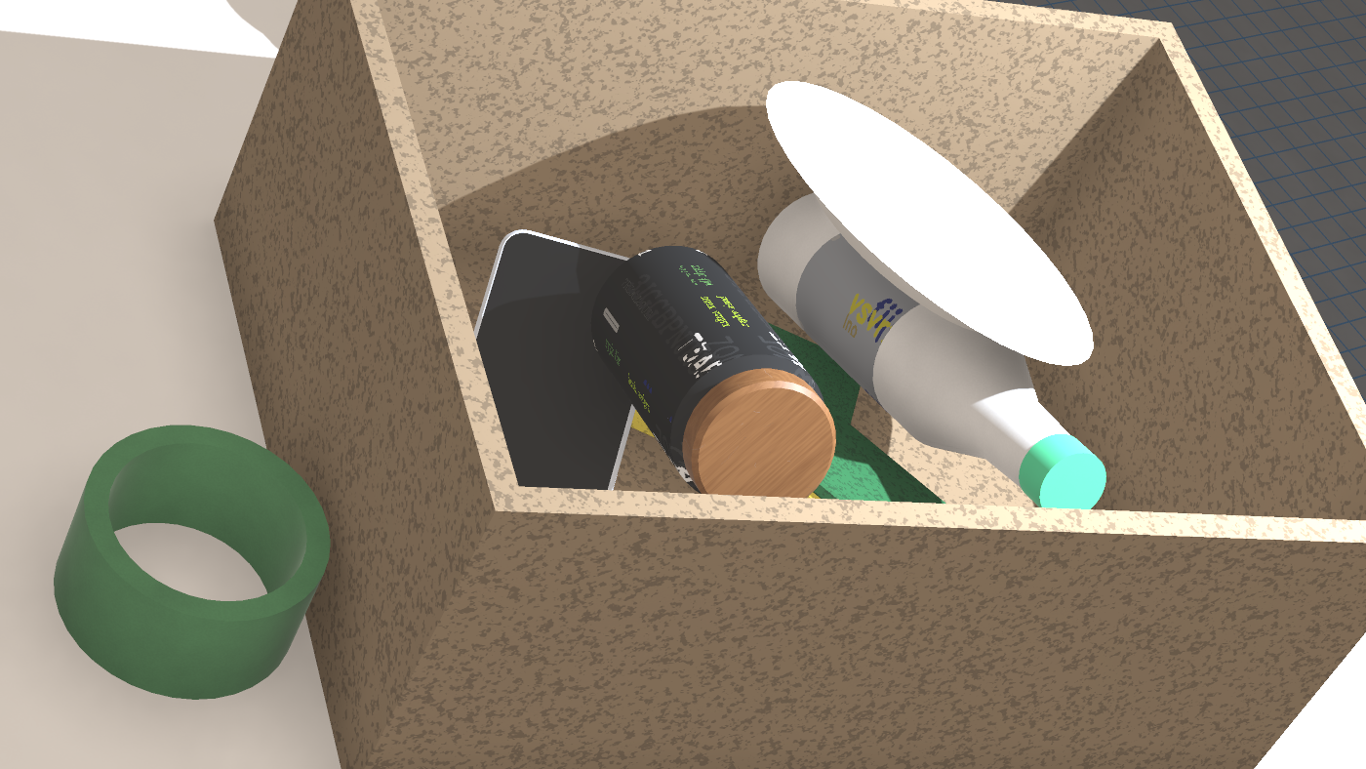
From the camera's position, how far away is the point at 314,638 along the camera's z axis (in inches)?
49.25

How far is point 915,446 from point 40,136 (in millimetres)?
408

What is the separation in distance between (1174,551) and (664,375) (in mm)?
204

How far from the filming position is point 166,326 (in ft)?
4.393

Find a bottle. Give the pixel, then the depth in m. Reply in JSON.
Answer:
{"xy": [922, 362], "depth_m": 1.335}

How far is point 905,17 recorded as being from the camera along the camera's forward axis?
4.562 ft

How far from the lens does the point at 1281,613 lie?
4.202ft

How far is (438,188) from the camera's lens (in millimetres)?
1396

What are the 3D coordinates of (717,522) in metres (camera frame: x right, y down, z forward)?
(0.012, 0.048, 1.135)

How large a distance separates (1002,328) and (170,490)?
34.1cm

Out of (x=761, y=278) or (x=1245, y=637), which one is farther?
(x=761, y=278)

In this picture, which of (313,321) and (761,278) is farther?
(761,278)

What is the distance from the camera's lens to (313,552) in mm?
1220

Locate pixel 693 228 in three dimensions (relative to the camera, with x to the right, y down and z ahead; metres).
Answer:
(0.005, -0.070, 1.460)

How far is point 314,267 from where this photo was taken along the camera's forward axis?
1273 millimetres

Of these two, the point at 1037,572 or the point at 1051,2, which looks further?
the point at 1051,2

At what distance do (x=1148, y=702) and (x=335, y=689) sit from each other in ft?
1.079

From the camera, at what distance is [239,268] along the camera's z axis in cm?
135.7

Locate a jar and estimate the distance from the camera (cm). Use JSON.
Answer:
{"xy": [711, 377], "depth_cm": 119.8}
